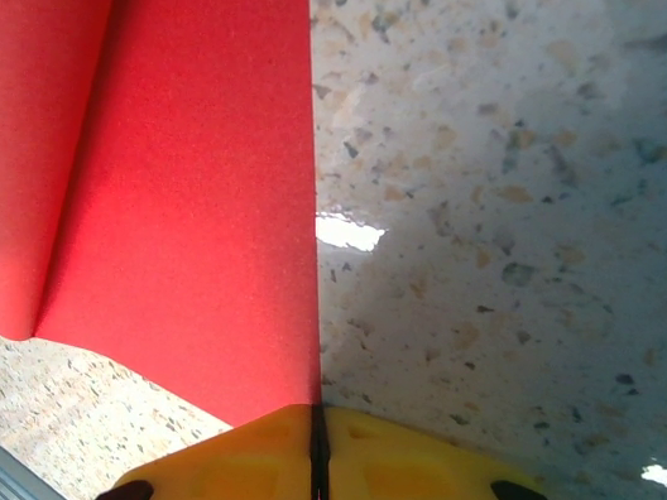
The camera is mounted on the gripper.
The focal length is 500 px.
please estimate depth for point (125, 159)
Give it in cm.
8.8 centimeters

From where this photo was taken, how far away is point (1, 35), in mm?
63 millimeters

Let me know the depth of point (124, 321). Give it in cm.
11.8 centimeters

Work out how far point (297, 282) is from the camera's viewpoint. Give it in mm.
80 millimeters

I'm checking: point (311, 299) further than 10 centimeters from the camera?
No

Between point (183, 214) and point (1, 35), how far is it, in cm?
3.7 centimeters

